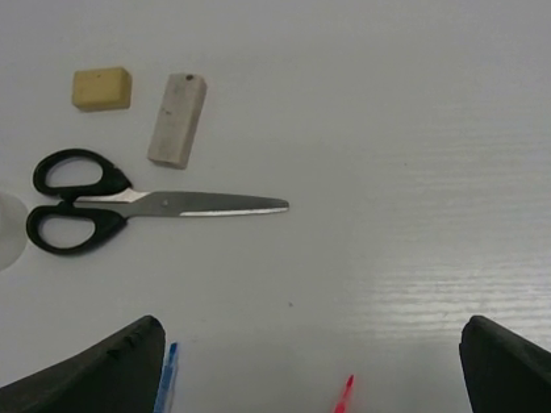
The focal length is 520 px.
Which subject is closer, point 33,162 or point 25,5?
point 33,162

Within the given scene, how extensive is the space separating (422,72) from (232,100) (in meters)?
0.109

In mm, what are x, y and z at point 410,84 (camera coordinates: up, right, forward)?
(66, 74, 282)

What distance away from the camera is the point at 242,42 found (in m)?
0.318

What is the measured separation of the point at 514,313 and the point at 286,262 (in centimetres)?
11.8

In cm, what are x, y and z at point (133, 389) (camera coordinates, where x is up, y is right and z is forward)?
(-4.4, -3.4, 12.3)

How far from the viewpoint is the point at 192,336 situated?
280mm

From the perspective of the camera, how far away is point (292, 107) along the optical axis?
0.978 ft

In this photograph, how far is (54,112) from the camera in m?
0.342

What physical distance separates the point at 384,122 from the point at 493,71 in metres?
0.063

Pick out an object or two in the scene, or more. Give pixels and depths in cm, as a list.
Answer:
- pale block (176, 120): 30.4 cm
- beige eraser (101, 88): 32.3 cm

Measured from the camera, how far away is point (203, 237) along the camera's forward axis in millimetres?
293

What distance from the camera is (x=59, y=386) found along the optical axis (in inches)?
3.70

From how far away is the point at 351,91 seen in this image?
291 millimetres

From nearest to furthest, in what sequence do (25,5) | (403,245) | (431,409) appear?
(431,409) → (403,245) → (25,5)

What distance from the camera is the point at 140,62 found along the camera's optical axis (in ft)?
1.097

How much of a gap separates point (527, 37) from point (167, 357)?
0.257m
